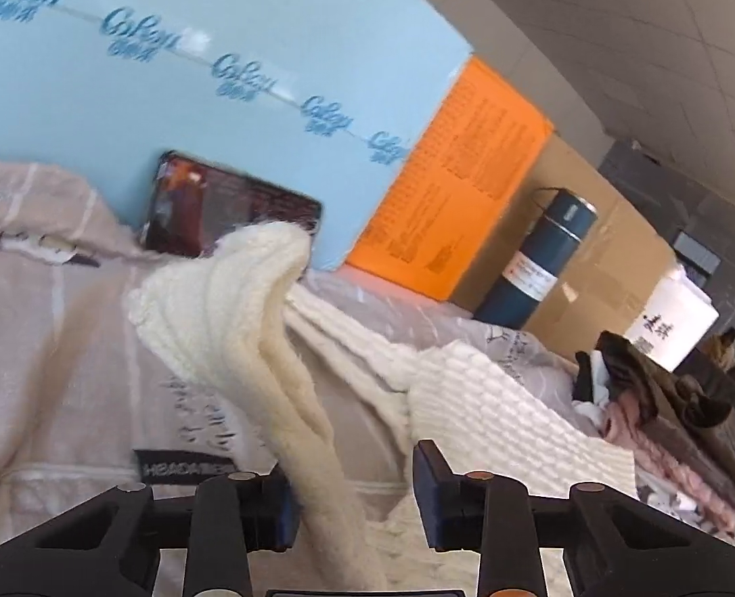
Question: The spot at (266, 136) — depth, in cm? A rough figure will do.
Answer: 37cm.

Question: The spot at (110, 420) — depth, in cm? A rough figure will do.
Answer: 17cm.

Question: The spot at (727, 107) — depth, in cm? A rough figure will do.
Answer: 286cm.

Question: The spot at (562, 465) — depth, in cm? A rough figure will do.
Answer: 34cm.

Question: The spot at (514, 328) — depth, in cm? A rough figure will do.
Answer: 64cm.

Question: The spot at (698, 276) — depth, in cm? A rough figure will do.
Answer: 515cm.

